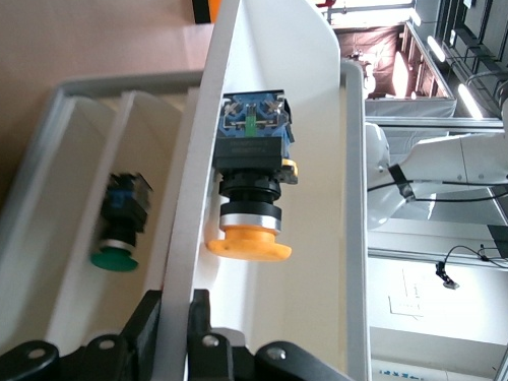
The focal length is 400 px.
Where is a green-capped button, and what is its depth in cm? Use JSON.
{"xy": [119, 226], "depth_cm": 32.8}
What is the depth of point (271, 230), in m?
0.209
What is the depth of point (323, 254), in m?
0.275
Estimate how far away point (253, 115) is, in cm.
22.6
